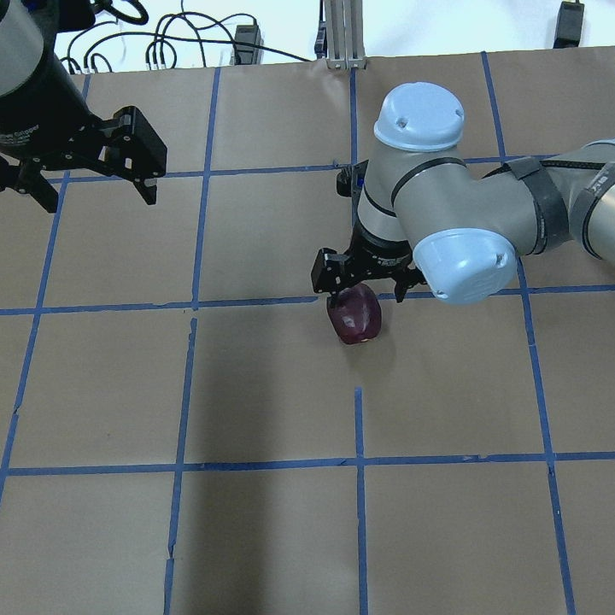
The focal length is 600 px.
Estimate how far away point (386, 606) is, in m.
0.713
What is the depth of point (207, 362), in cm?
85.7
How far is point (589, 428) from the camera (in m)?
0.789
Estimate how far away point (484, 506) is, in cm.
75.3
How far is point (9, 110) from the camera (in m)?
0.386
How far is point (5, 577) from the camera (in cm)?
74.9
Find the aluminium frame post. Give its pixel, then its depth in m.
(345, 33), 0.995 m
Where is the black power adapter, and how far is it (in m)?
(568, 32), 1.153 m
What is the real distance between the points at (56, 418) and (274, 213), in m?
0.437
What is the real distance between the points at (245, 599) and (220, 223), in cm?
54.4
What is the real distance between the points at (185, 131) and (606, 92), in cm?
72.4
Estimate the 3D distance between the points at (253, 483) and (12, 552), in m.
0.316
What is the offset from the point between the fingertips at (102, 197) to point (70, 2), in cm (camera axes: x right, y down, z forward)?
2.3, -12.0, -11.5
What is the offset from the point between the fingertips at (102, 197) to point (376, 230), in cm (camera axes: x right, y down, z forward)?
25.5, 2.0, 7.7
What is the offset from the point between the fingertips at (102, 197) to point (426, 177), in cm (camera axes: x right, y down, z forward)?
29.1, -1.0, -3.9
